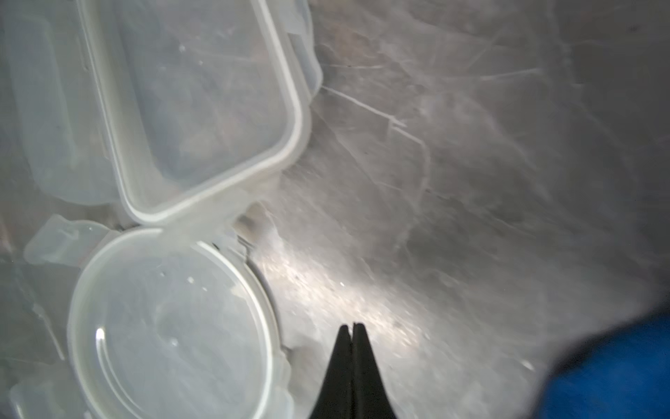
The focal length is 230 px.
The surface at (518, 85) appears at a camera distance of 12.2 cm.
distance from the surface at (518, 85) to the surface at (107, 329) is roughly 29.9 cm
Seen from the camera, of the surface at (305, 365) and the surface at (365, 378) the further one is the surface at (305, 365).
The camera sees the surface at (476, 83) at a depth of 12.5 cm.
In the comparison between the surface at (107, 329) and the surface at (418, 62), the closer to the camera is the surface at (418, 62).
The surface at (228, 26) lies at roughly 14.1 cm from the camera.
